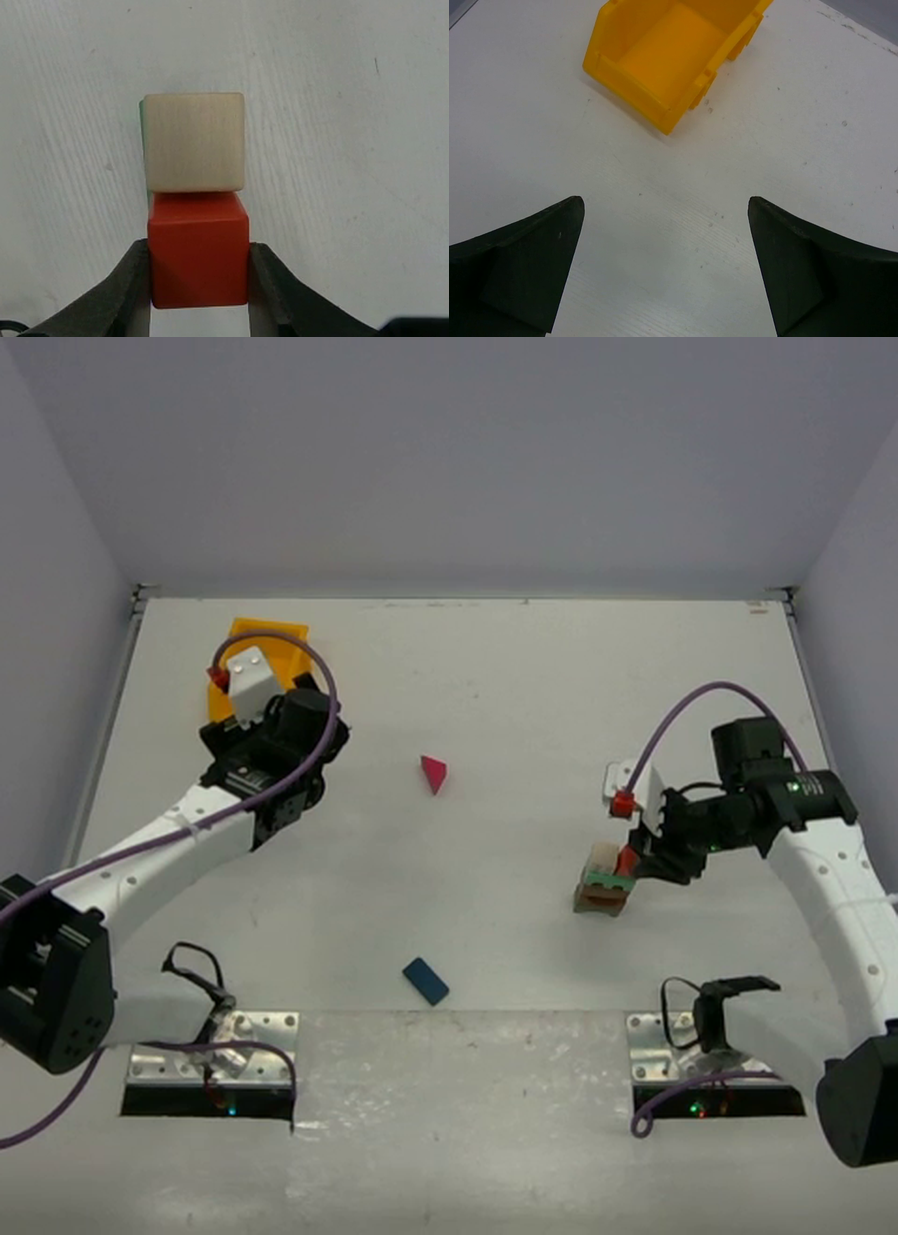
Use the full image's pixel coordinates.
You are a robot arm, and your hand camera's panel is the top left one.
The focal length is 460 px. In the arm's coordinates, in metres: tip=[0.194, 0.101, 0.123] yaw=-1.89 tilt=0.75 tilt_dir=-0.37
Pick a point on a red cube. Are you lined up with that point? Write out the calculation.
Red cube: pixel (197, 249)
Where the gripper would land if lowered straight down: (204, 241)
Offset right in the image: about -0.003 m
Offset up in the image: about 0.003 m
Image right, in the arm's axes = (cos(yaw), sin(yaw)) = (cos(-1.89), sin(-1.89)) = (-0.314, -0.949)
Image up, in the arm's axes = (-sin(yaw), cos(yaw)) = (0.949, -0.314)
Move = offset right * image right + offset up * image up = -0.003 * (-0.314, -0.949) + 0.003 * (0.949, -0.314) = (0.004, 0.002) m
Goal = tip + move = (0.194, 0.101) + (0.004, 0.002) = (0.198, 0.103) m
Distance to move = sqrt(0.004^2 + 0.002^2) = 0.004 m
Lined up (within 0.02 m)? 0.004 < 0.02, so yes
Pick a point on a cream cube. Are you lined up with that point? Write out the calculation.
Cream cube: pixel (195, 141)
Where the gripper would land if lowered straight down: (204, 241)
Offset right in the image: about -0.003 m
Offset up in the image: about 0.033 m
Image right, in the arm's axes = (cos(yaw), sin(yaw)) = (cos(-1.89), sin(-1.89)) = (-0.314, -0.949)
Image up, in the arm's axes = (-sin(yaw), cos(yaw)) = (0.949, -0.314)
Move = offset right * image right + offset up * image up = -0.003 * (-0.314, -0.949) + 0.033 * (0.949, -0.314) = (0.032, -0.008) m
Goal = tip + move = (0.194, 0.101) + (0.032, -0.008) = (0.226, 0.093) m
Distance to move = sqrt(0.032^2 + (-0.008)^2) = 0.033 m
Lined up (within 0.02 m)? 0.033 >= 0.02, so no
